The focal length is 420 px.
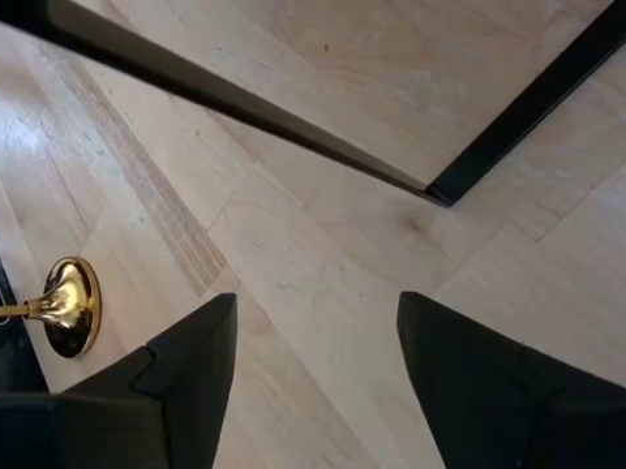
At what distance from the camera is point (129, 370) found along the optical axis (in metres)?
0.063

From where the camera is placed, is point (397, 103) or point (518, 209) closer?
point (518, 209)

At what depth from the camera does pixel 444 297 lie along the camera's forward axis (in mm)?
150

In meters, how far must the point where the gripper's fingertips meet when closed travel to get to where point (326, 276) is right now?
0.065

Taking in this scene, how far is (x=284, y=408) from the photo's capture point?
18.1cm

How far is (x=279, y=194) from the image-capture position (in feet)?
0.622

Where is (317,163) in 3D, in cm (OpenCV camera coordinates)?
(0.2, -3.0, 18.1)

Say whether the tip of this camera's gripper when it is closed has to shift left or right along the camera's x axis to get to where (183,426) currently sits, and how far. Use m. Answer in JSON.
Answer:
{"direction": "left", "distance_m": 0.021}

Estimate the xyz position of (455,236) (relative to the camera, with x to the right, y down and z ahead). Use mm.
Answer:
(49, 1, 150)

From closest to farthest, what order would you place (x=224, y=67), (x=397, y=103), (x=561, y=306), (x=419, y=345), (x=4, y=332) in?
1. (x=419, y=345)
2. (x=561, y=306)
3. (x=397, y=103)
4. (x=224, y=67)
5. (x=4, y=332)

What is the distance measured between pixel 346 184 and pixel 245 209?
5.3 centimetres

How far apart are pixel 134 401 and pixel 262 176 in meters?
0.151

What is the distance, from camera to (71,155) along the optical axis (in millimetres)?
288

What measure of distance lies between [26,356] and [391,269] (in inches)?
11.69

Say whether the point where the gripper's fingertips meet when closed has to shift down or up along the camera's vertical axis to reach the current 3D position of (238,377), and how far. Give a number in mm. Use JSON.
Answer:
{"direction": "down", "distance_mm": 48}

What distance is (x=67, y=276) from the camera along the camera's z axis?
0.268 m

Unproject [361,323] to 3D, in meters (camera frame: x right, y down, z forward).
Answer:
(0.019, 0.035, 0.165)

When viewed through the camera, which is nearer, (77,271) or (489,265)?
(489,265)

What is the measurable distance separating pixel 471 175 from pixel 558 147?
0.084 ft

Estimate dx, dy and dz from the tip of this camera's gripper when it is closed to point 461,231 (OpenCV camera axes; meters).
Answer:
(0.049, -0.020, 0.039)

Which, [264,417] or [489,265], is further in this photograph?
[264,417]

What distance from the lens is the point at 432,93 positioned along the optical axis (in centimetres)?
15.7

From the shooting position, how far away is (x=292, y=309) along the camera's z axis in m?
0.182

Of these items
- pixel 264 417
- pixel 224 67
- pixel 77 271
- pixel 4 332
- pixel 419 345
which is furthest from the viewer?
pixel 4 332

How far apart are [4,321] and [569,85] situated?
1.213 feet

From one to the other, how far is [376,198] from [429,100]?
0.040 m

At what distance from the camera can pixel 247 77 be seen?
0.671 feet
